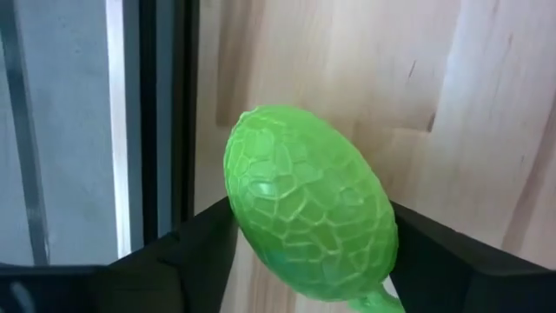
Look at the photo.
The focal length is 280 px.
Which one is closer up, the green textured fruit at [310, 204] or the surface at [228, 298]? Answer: the green textured fruit at [310, 204]
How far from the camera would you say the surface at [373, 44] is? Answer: 10.6 cm
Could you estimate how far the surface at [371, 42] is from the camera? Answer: 10.6 cm
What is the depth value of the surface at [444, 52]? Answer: 10.3 cm
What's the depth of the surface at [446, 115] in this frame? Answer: 10.7 cm
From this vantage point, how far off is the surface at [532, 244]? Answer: 11.3 cm
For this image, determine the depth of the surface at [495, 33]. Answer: 9.9 cm
